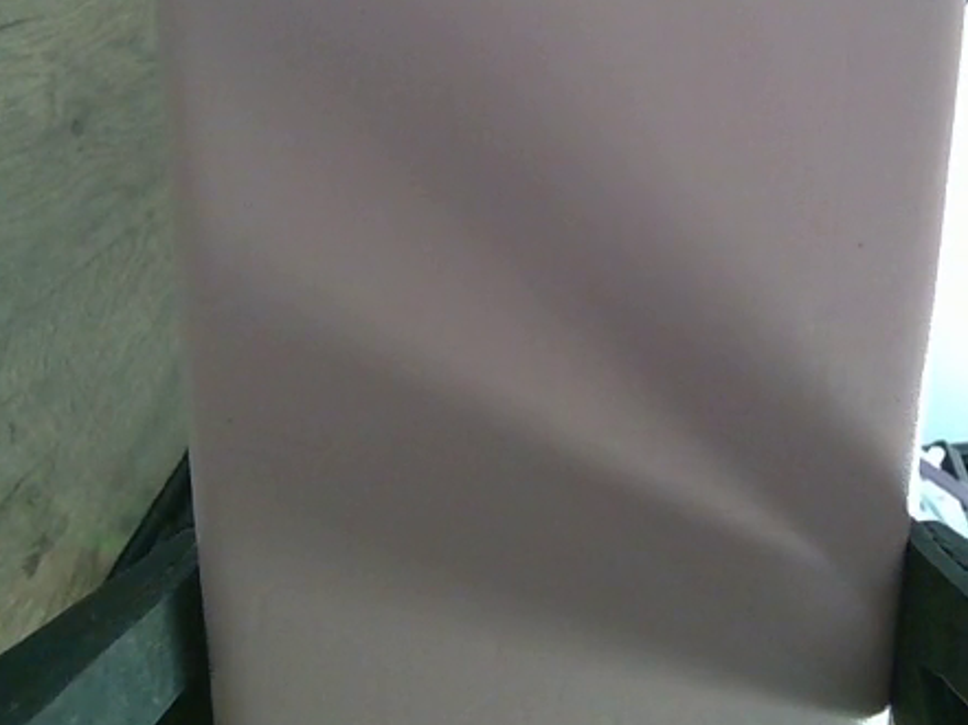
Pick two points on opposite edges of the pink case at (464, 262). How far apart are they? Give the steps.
Physical size ≈ 6.8 cm
Endpoints: (185, 262), (936, 262)
Size in pixels = 936 − 185 = 751 px
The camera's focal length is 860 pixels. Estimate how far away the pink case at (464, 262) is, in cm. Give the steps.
Distance from the camera = focal length × physical size ÷ size in pixels = 860 × 6.8 ÷ 751 = 7.8 cm
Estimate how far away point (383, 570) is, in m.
0.081
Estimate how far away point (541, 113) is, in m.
0.074
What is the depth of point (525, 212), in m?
0.075
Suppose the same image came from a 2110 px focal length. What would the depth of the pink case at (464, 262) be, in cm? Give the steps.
Distance from the camera = focal length × physical size ÷ size in pixels = 2110 × 6.8 ÷ 751 = 19.1 cm
